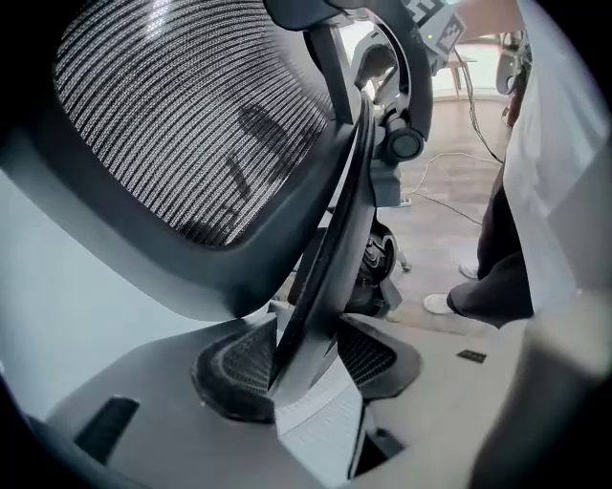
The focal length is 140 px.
**Question:** Find the distance between the point at (x=388, y=214) and the camera. (Unit: cm) Round it.
**Answer:** Around 109 centimeters.

**Question:** Can you tell how far the point at (x=403, y=175) is from the camera in cm? Round it.
**Answer:** Around 115 centimeters.

**Question:** For this image, is the camera closer to the point at (x=411, y=249) or not, when compared with the point at (x=386, y=214)?
**Answer:** Yes.

